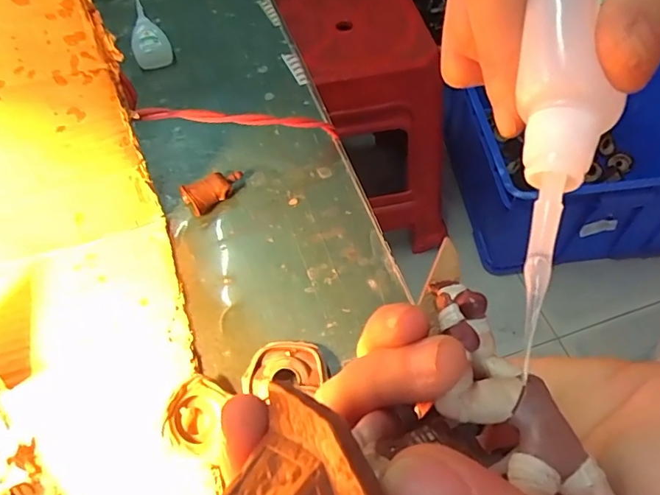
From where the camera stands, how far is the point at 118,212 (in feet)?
1.234

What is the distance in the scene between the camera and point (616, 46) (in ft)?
0.347

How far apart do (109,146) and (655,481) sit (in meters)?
0.325

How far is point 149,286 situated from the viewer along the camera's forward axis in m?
0.359

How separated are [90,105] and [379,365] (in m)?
0.255

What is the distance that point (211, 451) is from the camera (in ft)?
0.955

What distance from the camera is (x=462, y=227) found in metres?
1.178

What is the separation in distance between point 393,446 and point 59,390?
0.906 ft

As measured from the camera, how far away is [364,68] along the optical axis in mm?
822

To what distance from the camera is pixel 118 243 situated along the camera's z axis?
380mm

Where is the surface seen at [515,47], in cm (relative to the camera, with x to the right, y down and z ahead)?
(4.7, -5.1, 12.7)

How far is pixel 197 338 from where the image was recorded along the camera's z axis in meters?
0.343

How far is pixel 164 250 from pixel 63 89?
0.446ft

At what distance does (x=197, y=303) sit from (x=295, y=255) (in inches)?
3.02

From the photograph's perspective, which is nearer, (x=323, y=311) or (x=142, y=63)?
(x=323, y=311)

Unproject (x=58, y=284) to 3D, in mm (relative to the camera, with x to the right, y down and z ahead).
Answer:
(-189, 26, 360)

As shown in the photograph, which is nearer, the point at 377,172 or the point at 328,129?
the point at 328,129

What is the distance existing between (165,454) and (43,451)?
0.070m

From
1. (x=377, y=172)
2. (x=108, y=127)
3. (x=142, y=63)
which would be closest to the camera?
(x=108, y=127)

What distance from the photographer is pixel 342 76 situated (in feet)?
2.691

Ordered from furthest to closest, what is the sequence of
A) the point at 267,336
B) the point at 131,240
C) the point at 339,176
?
the point at 339,176 > the point at 131,240 > the point at 267,336

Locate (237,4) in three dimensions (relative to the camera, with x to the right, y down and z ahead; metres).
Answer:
(-0.101, -0.266, 0.558)

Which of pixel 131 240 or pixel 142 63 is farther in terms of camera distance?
pixel 142 63
